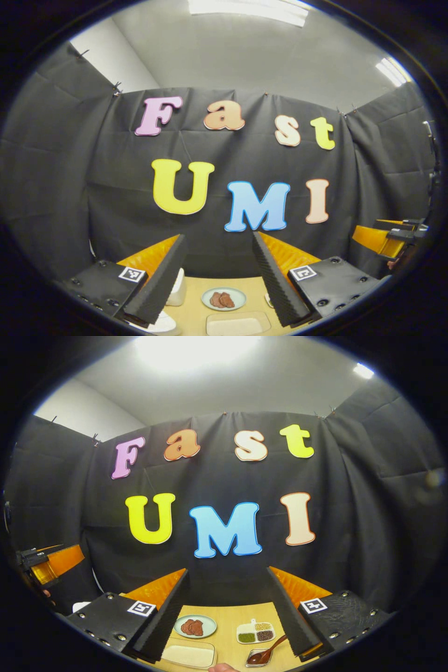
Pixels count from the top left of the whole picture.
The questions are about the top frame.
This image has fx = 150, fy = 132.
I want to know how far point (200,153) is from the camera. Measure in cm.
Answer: 84.7
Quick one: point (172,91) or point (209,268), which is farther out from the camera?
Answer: point (172,91)
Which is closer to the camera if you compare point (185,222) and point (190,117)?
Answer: point (185,222)
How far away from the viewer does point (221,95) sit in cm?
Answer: 94.0
